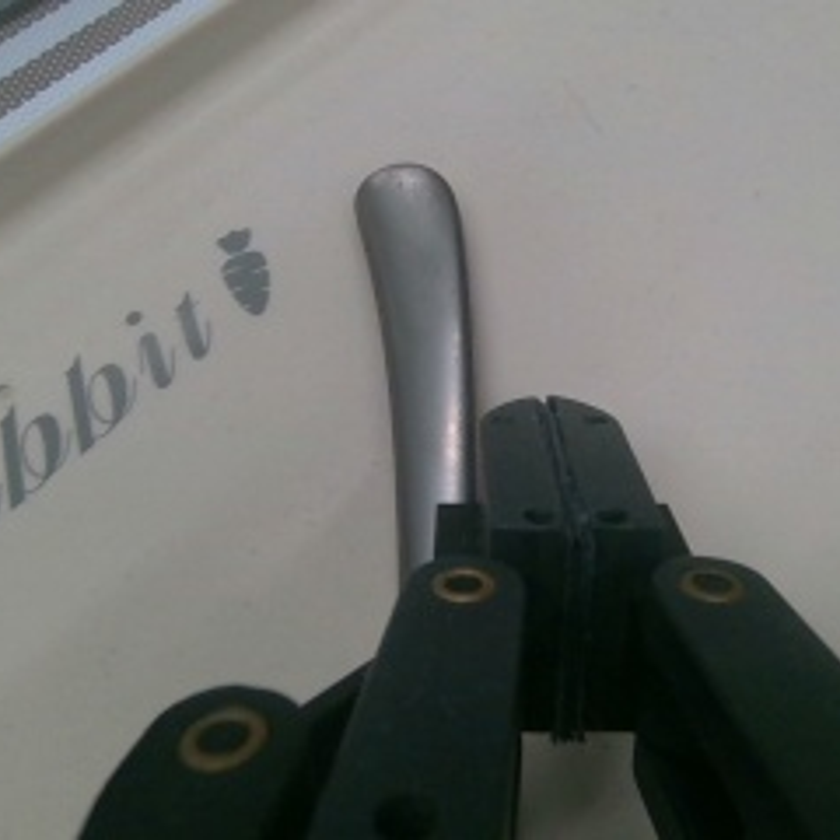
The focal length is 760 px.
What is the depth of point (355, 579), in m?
0.111
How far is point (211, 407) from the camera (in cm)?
12.6
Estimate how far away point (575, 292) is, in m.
0.130
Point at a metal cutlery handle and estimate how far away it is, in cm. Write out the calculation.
Pixel: (421, 330)
Endpoints: (386, 373), (469, 363)
Span in the image = √((469 - 386)² + (373 - 363)²) = 84 px
True span ≈ 1.4 cm
Distance from the camera = focal length · true span / span in the image = 760 · 1.4 / 84 = 12.7 cm
